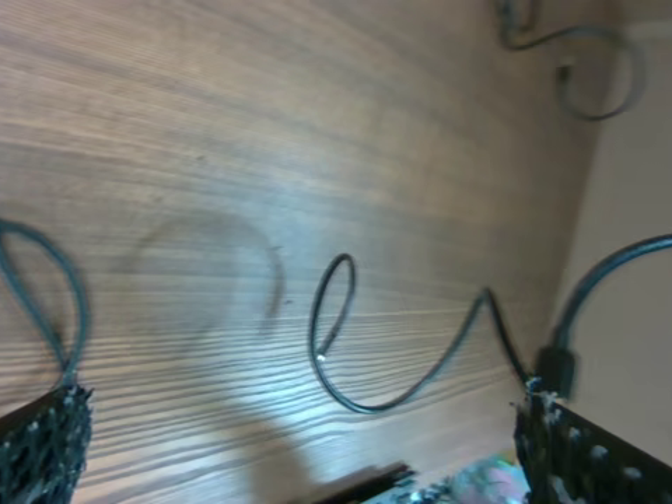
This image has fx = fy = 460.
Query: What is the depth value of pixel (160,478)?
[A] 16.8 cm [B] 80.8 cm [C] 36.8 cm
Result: C
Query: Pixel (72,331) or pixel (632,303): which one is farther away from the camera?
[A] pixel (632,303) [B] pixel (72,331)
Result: A
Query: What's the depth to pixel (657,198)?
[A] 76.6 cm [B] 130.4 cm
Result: A
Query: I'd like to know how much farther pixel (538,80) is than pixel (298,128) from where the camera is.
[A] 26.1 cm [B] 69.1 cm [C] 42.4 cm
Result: A
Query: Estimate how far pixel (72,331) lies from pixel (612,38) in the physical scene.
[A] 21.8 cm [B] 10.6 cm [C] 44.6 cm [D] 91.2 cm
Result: D
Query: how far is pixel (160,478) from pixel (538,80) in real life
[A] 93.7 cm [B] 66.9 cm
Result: B
